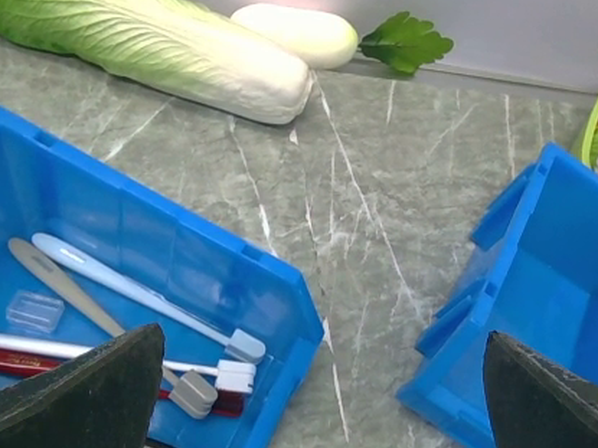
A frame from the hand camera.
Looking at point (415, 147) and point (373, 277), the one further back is point (415, 147).
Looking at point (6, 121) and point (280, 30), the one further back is point (280, 30).
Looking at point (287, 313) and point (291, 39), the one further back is point (291, 39).
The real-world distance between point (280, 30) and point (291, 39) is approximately 0.5 inches.
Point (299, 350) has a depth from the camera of 14.7 inches.
